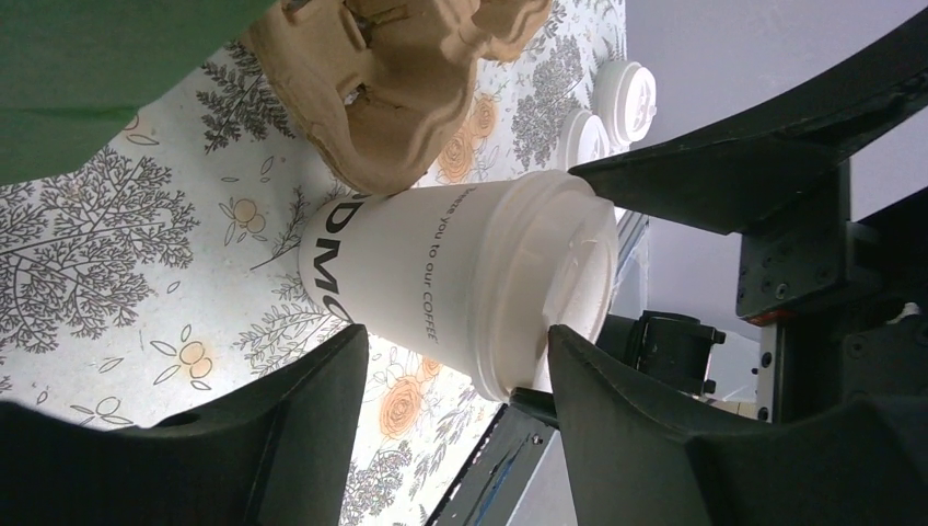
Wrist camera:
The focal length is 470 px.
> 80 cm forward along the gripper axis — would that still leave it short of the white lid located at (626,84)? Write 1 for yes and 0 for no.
0
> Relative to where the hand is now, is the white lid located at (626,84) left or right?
Pretty sure it's right.
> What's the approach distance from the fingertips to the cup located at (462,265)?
About 2.1 cm along the axis.
